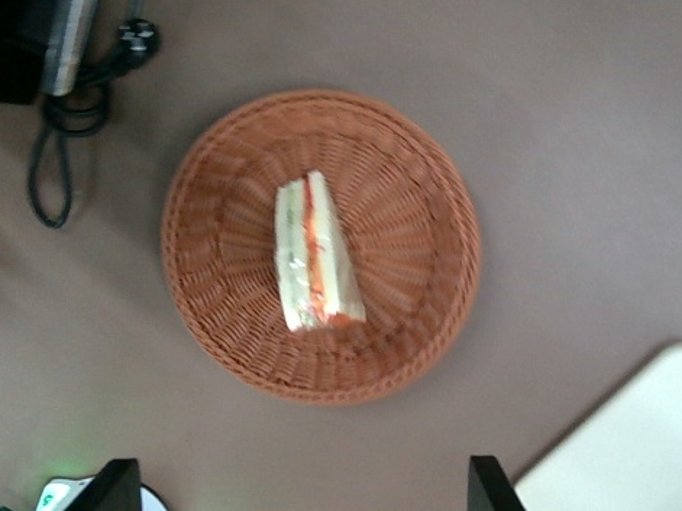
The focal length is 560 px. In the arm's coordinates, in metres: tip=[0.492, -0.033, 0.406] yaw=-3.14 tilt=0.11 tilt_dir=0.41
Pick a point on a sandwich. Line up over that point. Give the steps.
Sandwich: at (314, 252)
Going straight down, the gripper lands at: (402, 248)
Offset right in the image: about -0.069 m
Offset up in the image: about 0.009 m
Image right, in the arm's axes = (cos(yaw), sin(yaw)) = (cos(-3.14), sin(-3.14)) = (-1.000, -0.002)
Image up, in the arm's axes = (-sin(yaw), cos(yaw)) = (0.002, -1.000)
Move = offset right * image right + offset up * image up = -0.069 * (-1.000, -0.002) + 0.009 * (0.002, -1.000) = (0.069, -0.009) m
Goal = tip + move = (0.492, -0.033) + (0.069, -0.009) = (0.561, -0.042) m
Distance to move = sqrt(0.069^2 + (-0.009)^2) = 0.070 m
Already lined up (within 0.02 m)? 0.070 >= 0.02, so no
